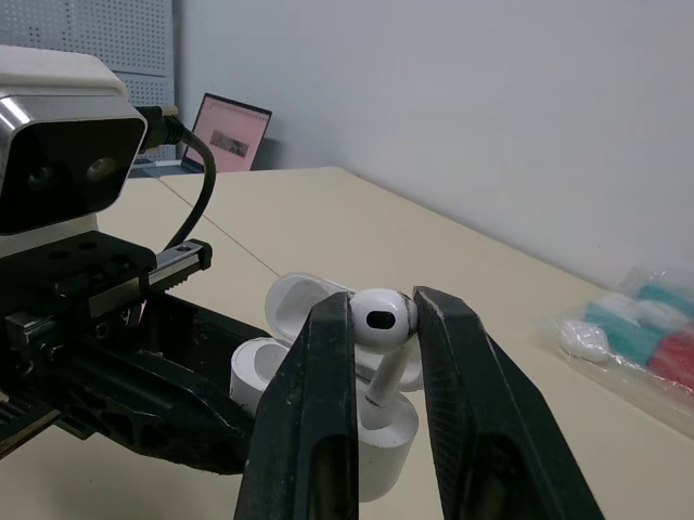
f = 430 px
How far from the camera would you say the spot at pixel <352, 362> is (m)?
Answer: 0.070
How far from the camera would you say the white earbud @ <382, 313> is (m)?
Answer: 0.093
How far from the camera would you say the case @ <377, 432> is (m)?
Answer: 0.104
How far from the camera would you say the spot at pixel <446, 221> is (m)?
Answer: 0.763
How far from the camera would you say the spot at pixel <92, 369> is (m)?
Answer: 0.113
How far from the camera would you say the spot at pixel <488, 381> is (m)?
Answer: 0.066
